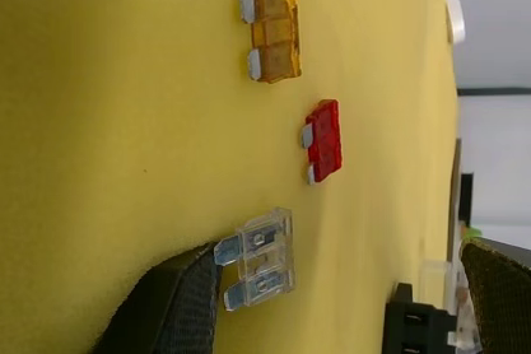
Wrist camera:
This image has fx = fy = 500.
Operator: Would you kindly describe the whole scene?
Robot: An amber, a red and a clear blade fuse lie spaced out on a yellow surface, seen from a tilted angle. Dark, textured gripper fingers show at the lower left and right edge, with the clear fuse by the tip of the left one. A black object and some other blurry items are in the background on the right.
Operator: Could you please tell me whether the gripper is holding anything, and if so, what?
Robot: Nothing is gripped; its fingers are open
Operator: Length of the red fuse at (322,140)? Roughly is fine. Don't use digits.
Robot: twenty millimetres
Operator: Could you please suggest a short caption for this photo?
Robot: Three blade fuses on a yellow surface
